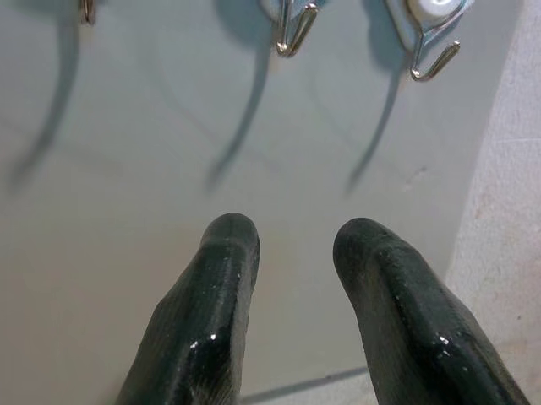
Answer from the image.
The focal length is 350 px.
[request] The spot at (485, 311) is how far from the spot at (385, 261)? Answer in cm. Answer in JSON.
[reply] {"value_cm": 19.8}
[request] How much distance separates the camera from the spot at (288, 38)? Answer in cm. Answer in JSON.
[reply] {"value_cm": 11.8}
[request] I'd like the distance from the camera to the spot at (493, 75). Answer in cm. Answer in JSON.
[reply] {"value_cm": 15.9}
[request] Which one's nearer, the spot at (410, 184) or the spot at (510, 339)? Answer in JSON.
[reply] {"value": "spot at (410, 184)"}
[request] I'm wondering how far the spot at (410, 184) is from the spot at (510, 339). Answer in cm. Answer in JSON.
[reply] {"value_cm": 17.7}
